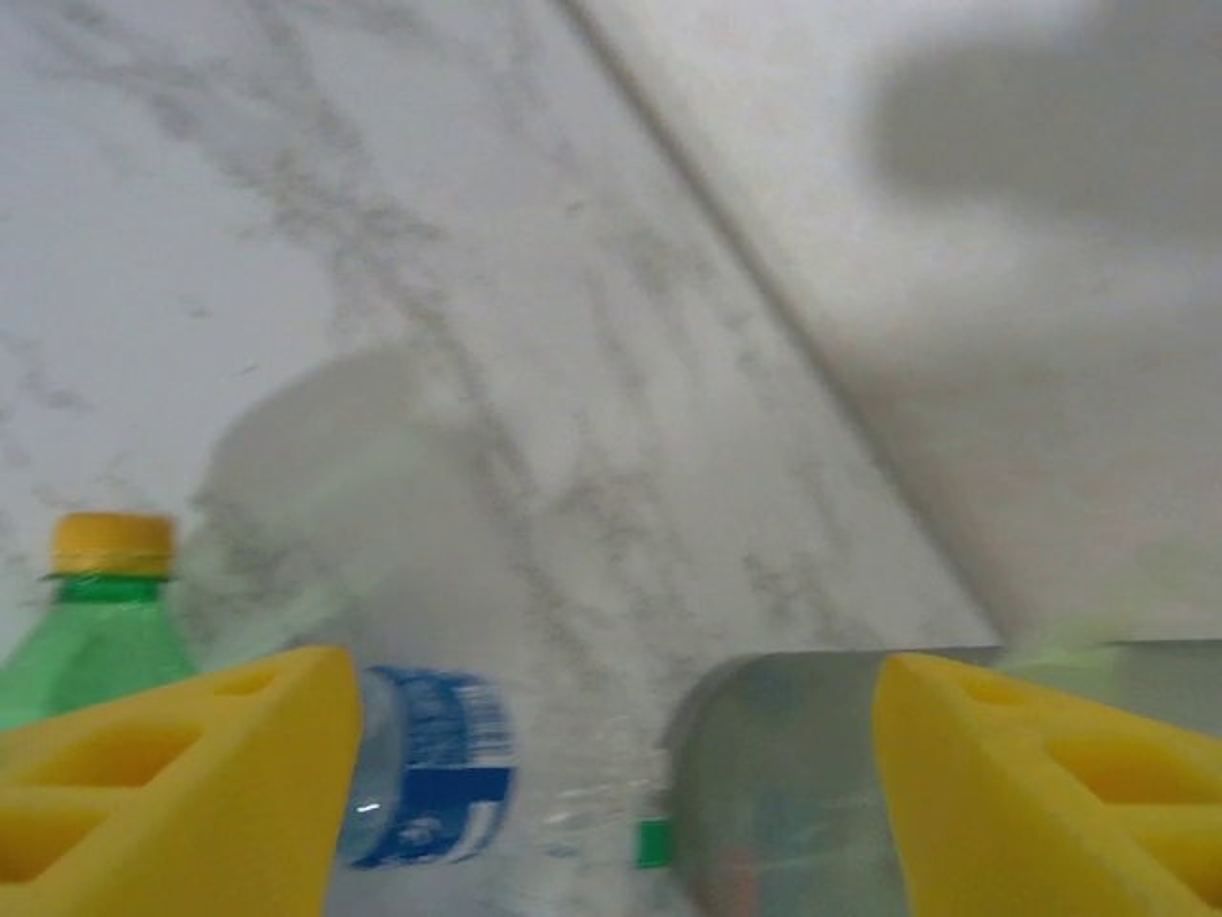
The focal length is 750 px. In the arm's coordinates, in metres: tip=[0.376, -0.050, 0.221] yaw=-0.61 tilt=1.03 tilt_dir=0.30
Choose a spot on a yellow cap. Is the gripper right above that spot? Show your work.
Yellow cap: pixel (90, 543)
Where the gripper would land: (180, 645)
Gap right in the picture: about -0.029 m
Gap up in the picture: about 0.027 m
Picture right, in the arm's axes = (cos(yaw), sin(yaw)) = (cos(-0.61), sin(-0.61)) = (0.820, -0.573)
Picture up, in the arm's axes = (-sin(yaw), cos(yaw)) = (0.573, 0.820)
Move = gap right * picture right + gap up * picture up = -0.029 * (0.820, -0.573) + 0.027 * (0.573, 0.820) = (-0.008, 0.039) m
New position = tip + move = (0.376, -0.050) + (-0.008, 0.039) = (0.368, -0.011) m
Distance to move = sqrt((-0.008)^2 + 0.039^2) = 0.040 m
Lined up (within 0.02 m)? 0.040 >= 0.02, so no
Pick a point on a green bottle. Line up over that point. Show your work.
Green bottle: pixel (104, 644)
Where the gripper would land: (180, 645)
Gap right in the picture: about -0.021 m
Gap up in the picture: about 0.001 m
Picture right, in the arm's axes = (cos(yaw), sin(yaw)) = (cos(-0.61), sin(-0.61)) = (0.820, -0.573)
Picture up, in the arm's axes = (-sin(yaw), cos(yaw)) = (0.573, 0.820)
Move = gap right * picture right + gap up * picture up = -0.021 * (0.820, -0.573) + 0.001 * (0.573, 0.820) = (-0.017, 0.013) m
New position = tip + move = (0.376, -0.050) + (-0.017, 0.013) = (0.359, -0.037) m
Distance to move = sqrt((-0.017)^2 + 0.013^2) = 0.021 m
Lined up before the move (within 0.02 m)? 0.021 >= 0.02, so no
